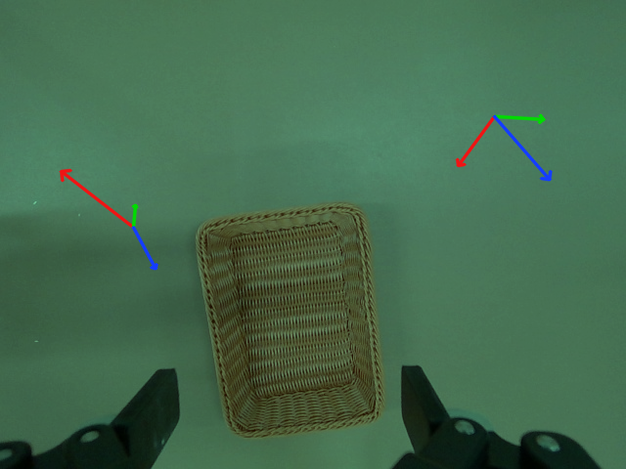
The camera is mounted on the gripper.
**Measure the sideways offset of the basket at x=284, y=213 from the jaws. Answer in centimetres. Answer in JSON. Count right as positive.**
{"right_cm": -2.9}

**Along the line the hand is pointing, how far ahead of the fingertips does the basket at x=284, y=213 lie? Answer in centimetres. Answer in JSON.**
{"estimate_cm": 37.2}

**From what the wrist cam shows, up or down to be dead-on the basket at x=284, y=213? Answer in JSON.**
{"estimate": "up"}

